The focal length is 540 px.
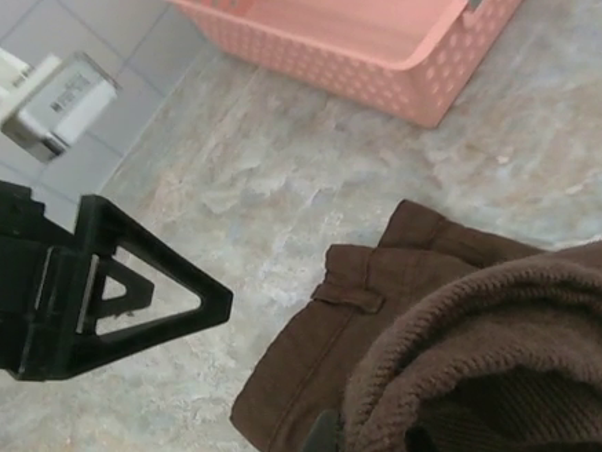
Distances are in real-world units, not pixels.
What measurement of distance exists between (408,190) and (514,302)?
0.297 m

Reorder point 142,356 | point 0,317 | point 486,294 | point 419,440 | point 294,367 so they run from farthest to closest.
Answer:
point 142,356
point 294,367
point 0,317
point 486,294
point 419,440

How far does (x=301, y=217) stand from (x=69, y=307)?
0.253m

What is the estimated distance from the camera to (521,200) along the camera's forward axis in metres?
0.351

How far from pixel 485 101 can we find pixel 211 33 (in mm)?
270

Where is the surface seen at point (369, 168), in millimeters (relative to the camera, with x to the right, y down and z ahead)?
(54, -44, 419)

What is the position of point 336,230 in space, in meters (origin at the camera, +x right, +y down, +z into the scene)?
(0.028, 0.004, 0.409)

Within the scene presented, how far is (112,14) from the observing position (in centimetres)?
56.8

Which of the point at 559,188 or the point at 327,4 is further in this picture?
the point at 327,4

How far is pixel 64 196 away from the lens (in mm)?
603

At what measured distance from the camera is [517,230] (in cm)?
34.4

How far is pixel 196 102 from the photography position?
552mm

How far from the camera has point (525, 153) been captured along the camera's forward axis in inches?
14.32

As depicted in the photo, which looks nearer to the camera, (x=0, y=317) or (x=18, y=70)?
(x=0, y=317)

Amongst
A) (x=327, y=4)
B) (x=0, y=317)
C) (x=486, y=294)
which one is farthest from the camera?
(x=327, y=4)

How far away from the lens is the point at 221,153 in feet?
1.651

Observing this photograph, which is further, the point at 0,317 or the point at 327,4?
the point at 327,4

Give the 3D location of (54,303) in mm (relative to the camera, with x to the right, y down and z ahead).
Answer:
(-83, 27, 192)

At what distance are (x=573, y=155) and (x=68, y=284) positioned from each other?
0.311 metres

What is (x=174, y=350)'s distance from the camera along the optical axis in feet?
1.420

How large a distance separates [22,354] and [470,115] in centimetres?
32.8

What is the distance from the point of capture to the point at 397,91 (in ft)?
1.243
